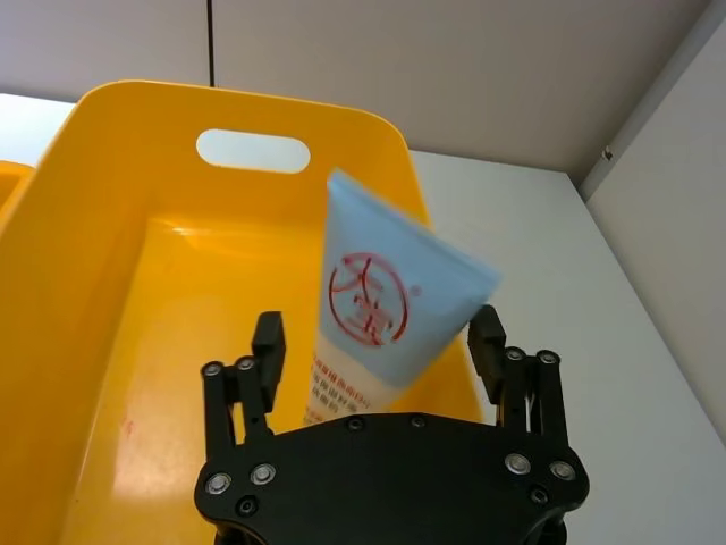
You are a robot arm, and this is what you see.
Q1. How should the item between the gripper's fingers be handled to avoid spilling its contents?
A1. Grip it gently without squeezing hard.

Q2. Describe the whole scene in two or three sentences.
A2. A black two-fingered gripper is at a pale blue and white squeeze tube with a round red emblem, above a yellow-orange plastic bin with a handle slot. The bin sits on a white surface with plain pale walls behind and to the right. The edge of another yellow-orange container shows at the far left.

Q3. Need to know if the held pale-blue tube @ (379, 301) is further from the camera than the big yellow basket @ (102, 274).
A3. no

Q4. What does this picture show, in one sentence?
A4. A black robotic gripper with a pale blue and white tube between its fingers, over a yellow-orange plastic bin on a white surface.

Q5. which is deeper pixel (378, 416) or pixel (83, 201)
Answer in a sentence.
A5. Between pixel (83, 201) and pixel (378, 416), the one that lies farther from the camera is pixel (83, 201).

